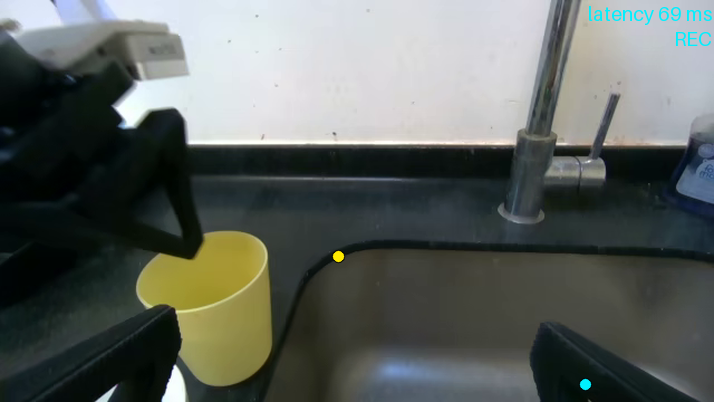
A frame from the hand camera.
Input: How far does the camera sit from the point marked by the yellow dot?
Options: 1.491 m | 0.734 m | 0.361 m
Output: 0.361 m
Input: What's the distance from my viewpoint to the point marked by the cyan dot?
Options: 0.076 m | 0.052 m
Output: 0.076 m
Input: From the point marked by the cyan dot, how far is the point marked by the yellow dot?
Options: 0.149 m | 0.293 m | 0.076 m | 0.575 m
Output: 0.293 m
